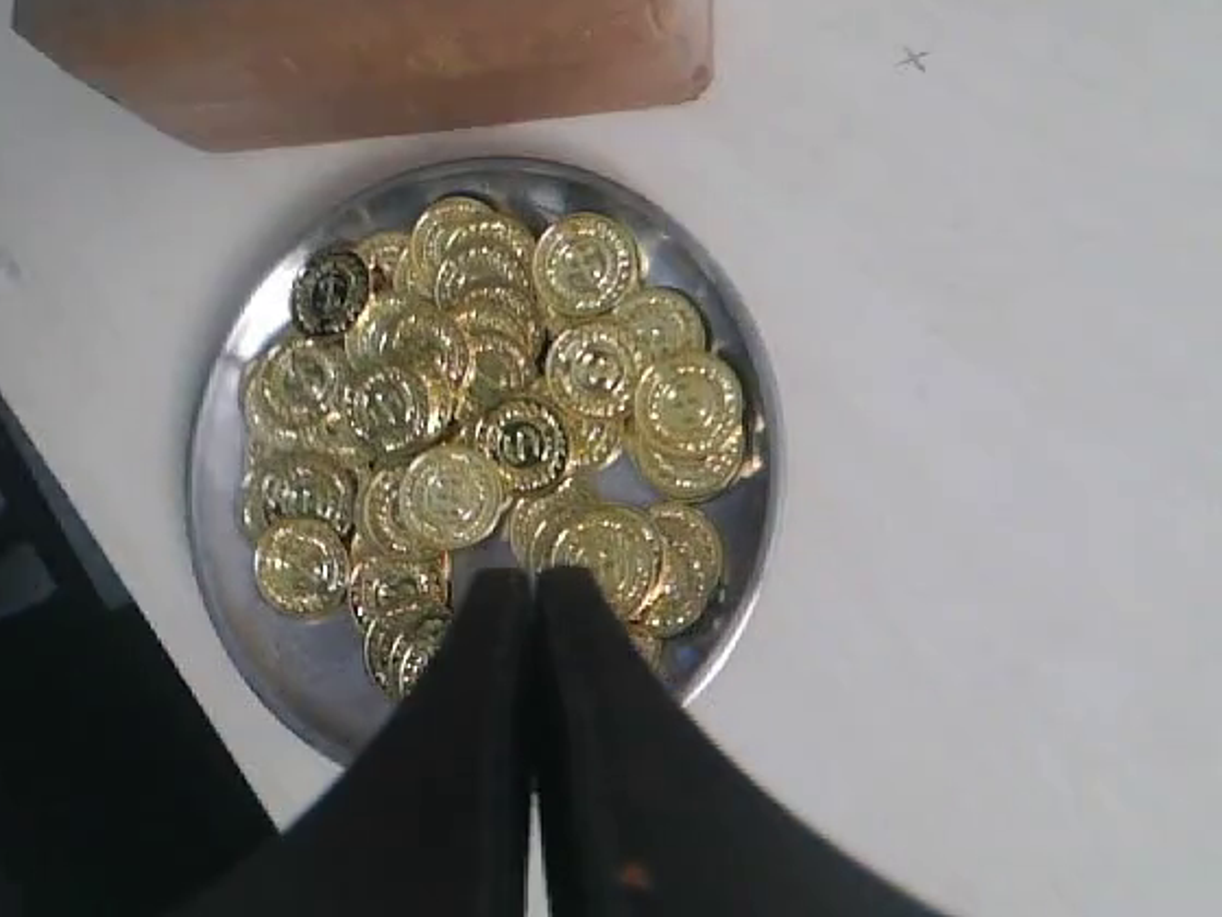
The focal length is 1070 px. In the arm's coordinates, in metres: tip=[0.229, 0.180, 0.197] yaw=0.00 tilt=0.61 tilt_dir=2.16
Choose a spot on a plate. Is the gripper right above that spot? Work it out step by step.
Plate: pixel (302, 667)
Where the gripper would land: (764, 563)
Offset right in the image ≈ -0.146 m
Offset up in the image ≈ -0.038 m
Image right, in the arm's axes = (cos(yaw), sin(yaw)) = (cos(0.00), sin(0.00)) = (1.000, 0.000)
Image up, in the arm's axes = (-sin(yaw), cos(yaw)) = (0.000, 1.000)
Move = offset right × image right + offset up × image up = -0.146 × (1.000, 0.000) + (-0.038) × (0.000, 1.000) = (-0.146, -0.038) m
Target = tip + move = (0.229, 0.180) + (-0.146, -0.038) = (0.083, 0.142) m
Length of the move = √((-0.146)² + (-0.038)²) = 0.151 m
Lined up (within 0.02 m)? 0.151 ≥ 0.02, so no
